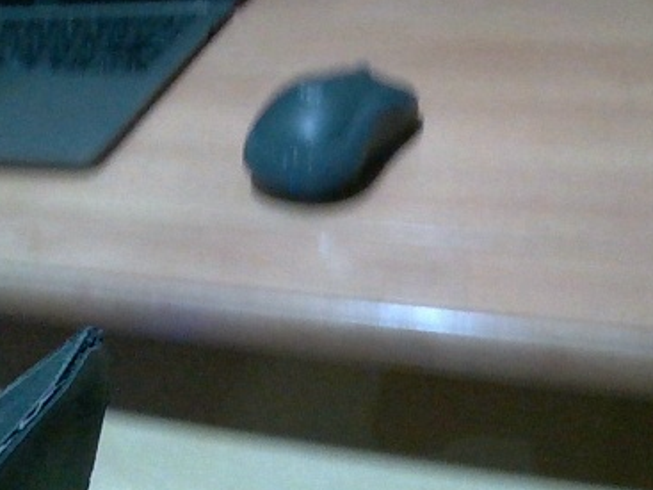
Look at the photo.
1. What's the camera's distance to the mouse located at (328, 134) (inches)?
11.6 in.
